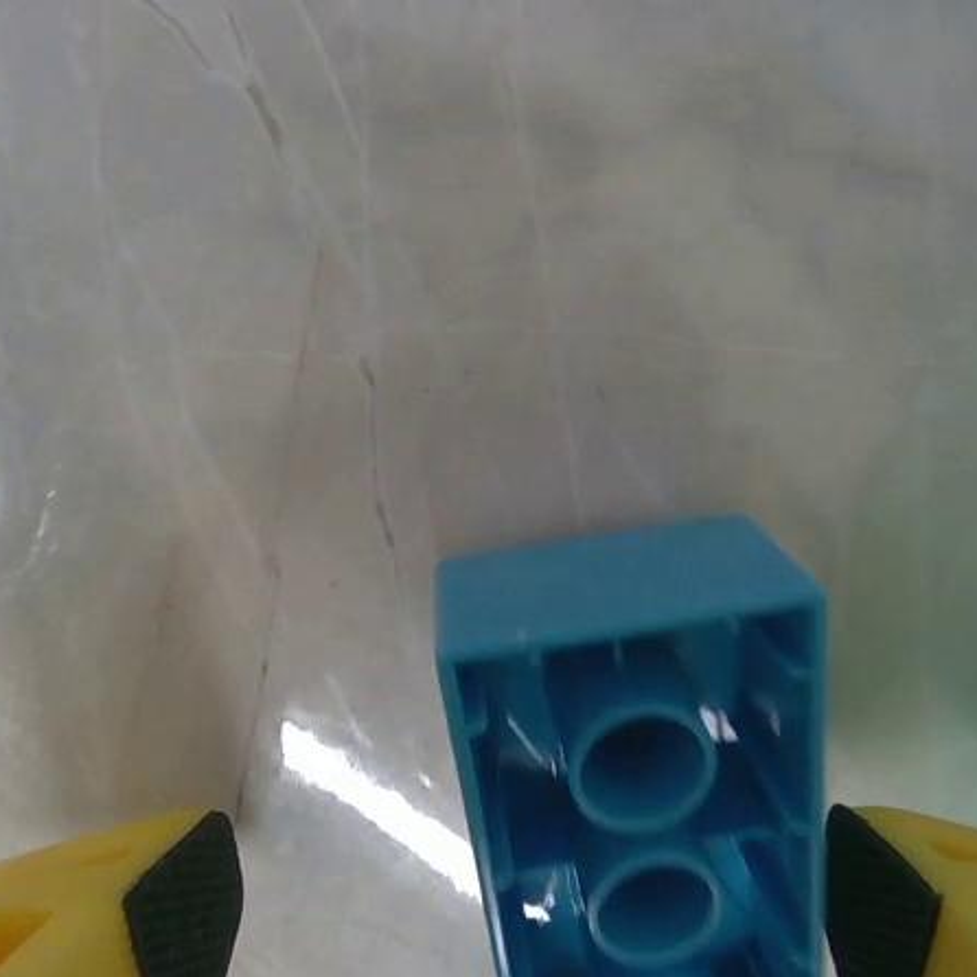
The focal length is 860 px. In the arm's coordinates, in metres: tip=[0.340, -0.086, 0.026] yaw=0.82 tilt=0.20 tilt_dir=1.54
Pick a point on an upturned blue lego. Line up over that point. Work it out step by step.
Upturned blue lego: at (636, 772)
Going straight down, the gripper lands at: (529, 853)
Offset right in the image ≈ 0.008 m
Offset up in the image ≈ 0.016 m
Image right, in the arm's axes = (cos(yaw), sin(yaw)) = (cos(0.82), sin(0.82)) = (0.682, 0.731)
Image up, in the arm's axes = (-sin(yaw), cos(yaw)) = (-0.731, 0.682)
Move = offset right × image right + offset up × image up = 0.008 × (0.682, 0.731) + 0.016 × (-0.731, 0.682) = (-0.006, 0.017) m
Goal = tip + move = (0.340, -0.086) + (-0.006, 0.017) = (0.334, -0.069) m
Length of the move = √((-0.006)² + 0.017²) = 0.018 m
Lined up before the move (within 0.02 m)? 0.018 < 0.02, so yes
